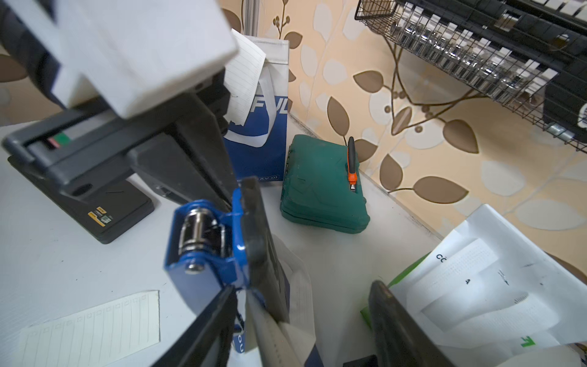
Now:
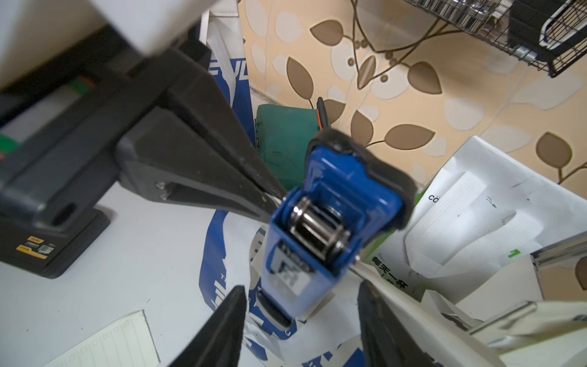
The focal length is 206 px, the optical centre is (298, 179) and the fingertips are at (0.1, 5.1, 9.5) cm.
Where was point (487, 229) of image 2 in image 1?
[497, 306]
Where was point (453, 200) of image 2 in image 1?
[460, 264]
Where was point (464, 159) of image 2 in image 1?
[476, 225]
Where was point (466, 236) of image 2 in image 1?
[474, 307]
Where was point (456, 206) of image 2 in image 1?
[463, 271]
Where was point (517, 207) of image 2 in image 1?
[529, 289]
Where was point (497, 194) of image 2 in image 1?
[509, 270]
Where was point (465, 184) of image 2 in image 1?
[474, 251]
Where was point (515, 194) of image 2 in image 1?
[527, 274]
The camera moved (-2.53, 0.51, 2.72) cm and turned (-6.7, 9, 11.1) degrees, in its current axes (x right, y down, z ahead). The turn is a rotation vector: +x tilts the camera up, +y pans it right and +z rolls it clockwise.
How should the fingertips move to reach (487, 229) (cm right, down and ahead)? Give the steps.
Match in image 1: (497, 306)
Lens distortion: small
Corrected for the turn = (497, 306) rotated by (6.7, -9, -11.1) degrees = (449, 232)
Disparity in x = 449 - 487 = -38 px
Pixels from centre = 449 - 298 = 151 px
Depth = (focal length × move right - pixels from centre × move ahead) / disparity = (206 × (-2.53) - 151 × 2.72) / (-38) = (-521.18 - 410.72) / (-38) = -931.9 / (-38) = 24.5 cm
Right of the camera ≈ 22.5 cm
Down from the camera ≈ 5.6 cm
Offset = (right, down, depth) - fingertips = (22.5, 5.6, 24.5) - (0.1, 5.1, 9.5) = (22.4, 0.5, 15.0) cm
Would the fingertips close on that exact spot? no
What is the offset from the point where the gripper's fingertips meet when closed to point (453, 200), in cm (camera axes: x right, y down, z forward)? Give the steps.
Match in image 1: (460, 264)
Lens distortion: small
Corrected for the turn = (460, 264) rotated by (6.7, -9, -11.1) degrees = (418, 205)
Disparity in x = 418 - 453 = -35 px
Pixels from centre = 418 - 298 = 120 px
Depth = (focal length × move right - pixels from centre × move ahead) / disparity = (206 × (-2.53) - 120 × 2.72) / (-35) = (-521.18 - 326.4) / (-35) = -847.58 / (-35) = 24.2 cm
Right of the camera ≈ 18.2 cm
Down from the camera ≈ 2.3 cm
Offset = (right, down, depth) - fingertips = (18.2, 2.3, 24.2) - (0.1, 5.1, 9.5) = (18.1, -2.8, 14.7) cm
Would the fingertips close on that exact spot? no
